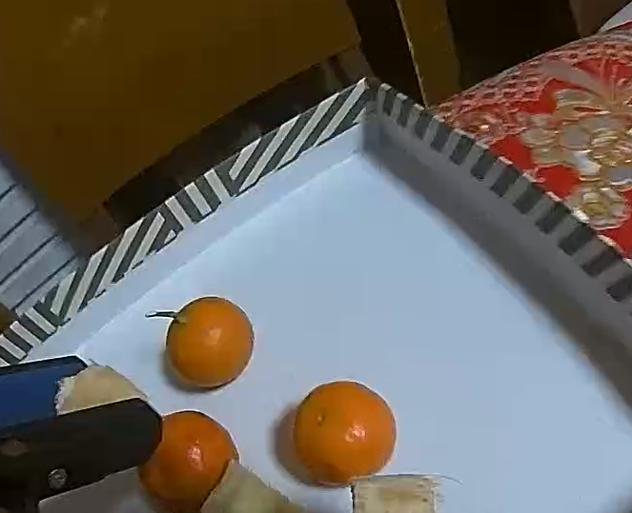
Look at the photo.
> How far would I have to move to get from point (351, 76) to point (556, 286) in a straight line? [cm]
49.9
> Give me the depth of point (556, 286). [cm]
19.2
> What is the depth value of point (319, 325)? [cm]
22.2
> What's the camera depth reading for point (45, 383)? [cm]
16.2
